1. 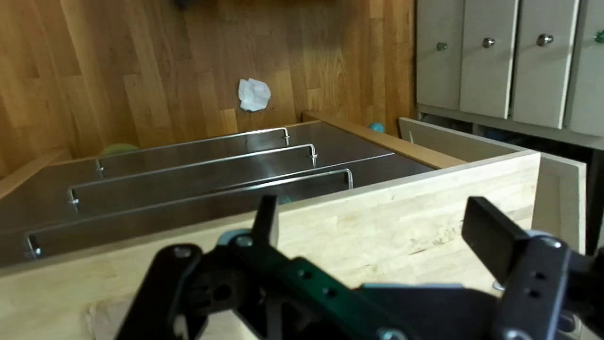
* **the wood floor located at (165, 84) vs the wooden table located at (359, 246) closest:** wooden table
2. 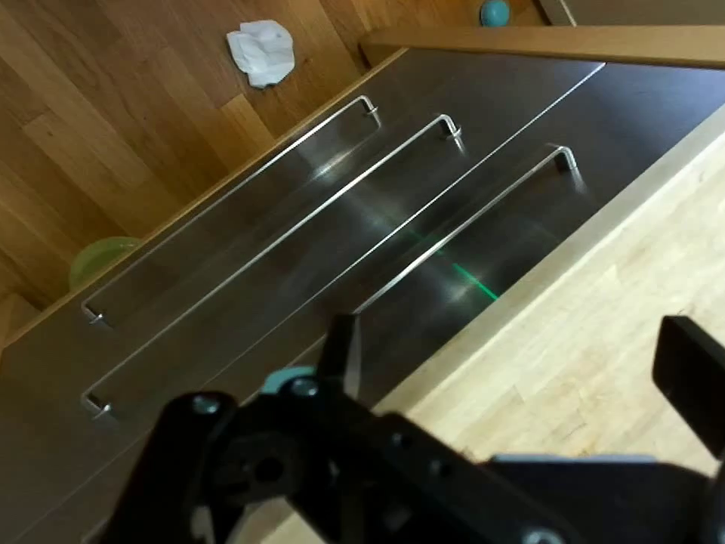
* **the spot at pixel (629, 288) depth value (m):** 0.376
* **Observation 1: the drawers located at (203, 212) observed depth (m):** 0.503
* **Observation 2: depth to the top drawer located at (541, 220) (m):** 0.437
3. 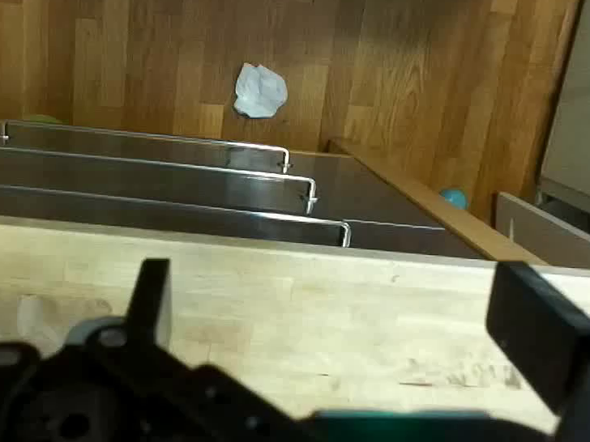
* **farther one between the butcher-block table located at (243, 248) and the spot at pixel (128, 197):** spot at pixel (128, 197)
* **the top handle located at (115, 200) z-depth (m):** 0.630
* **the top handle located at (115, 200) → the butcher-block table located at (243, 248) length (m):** 0.204
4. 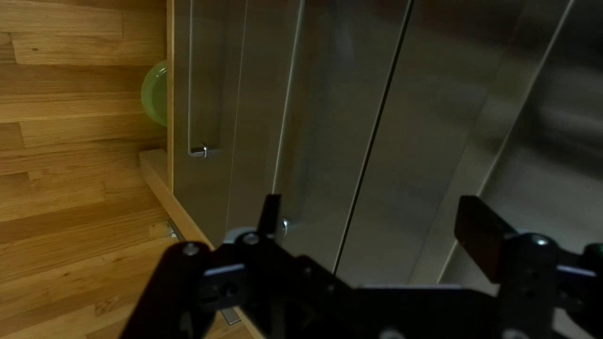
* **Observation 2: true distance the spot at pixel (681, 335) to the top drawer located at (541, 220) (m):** 0.307
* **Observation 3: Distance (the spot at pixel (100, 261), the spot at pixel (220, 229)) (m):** 0.156
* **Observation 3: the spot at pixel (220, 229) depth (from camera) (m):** 0.610
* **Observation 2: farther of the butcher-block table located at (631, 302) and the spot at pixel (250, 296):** spot at pixel (250, 296)
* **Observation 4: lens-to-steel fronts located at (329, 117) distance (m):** 0.322
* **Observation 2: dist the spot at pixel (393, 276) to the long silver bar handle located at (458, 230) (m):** 0.070
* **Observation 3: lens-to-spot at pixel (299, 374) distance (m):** 0.546
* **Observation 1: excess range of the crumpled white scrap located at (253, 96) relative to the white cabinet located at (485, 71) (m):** 0.175
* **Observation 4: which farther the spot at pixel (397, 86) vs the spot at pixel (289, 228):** spot at pixel (289, 228)
